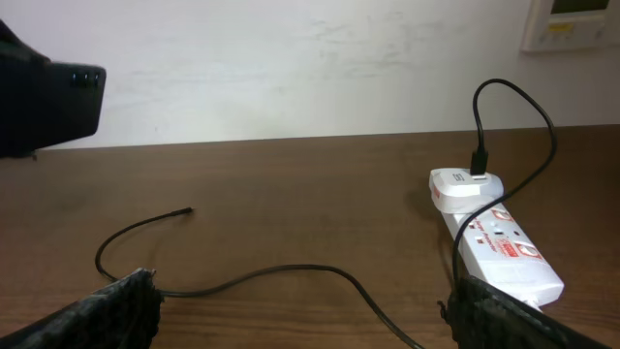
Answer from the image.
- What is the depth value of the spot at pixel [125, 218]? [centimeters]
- 42.9 centimeters
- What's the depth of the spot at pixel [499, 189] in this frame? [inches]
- 13.2 inches
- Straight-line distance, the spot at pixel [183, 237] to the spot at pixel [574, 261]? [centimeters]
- 42.3 centimeters
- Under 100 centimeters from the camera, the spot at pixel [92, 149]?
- yes
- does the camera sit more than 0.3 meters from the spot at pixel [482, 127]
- yes
